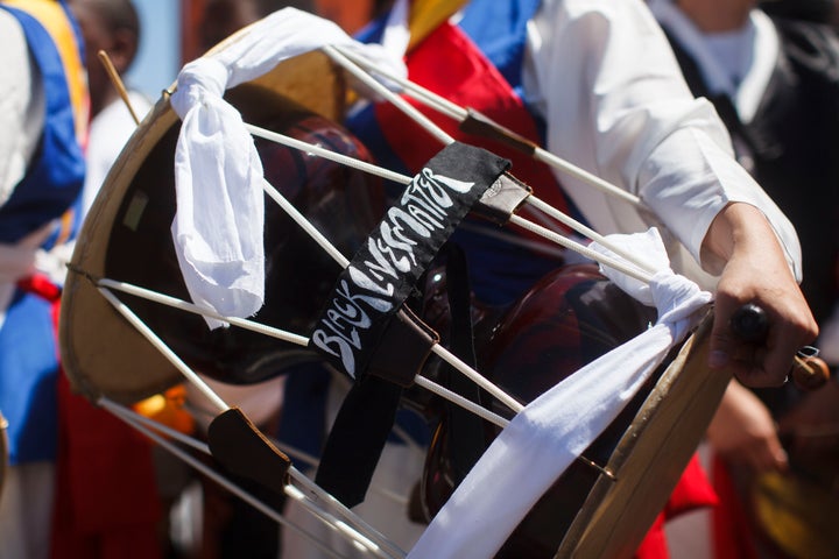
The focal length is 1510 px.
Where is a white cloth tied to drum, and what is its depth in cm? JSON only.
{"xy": [234, 160], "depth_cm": 118.6}
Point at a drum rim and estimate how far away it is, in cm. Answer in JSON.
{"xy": [107, 210], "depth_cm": 128.2}
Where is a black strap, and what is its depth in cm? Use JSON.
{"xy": [382, 301], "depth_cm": 115.8}
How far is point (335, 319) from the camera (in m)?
1.18
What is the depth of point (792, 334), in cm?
107.2
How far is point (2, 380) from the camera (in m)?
1.55
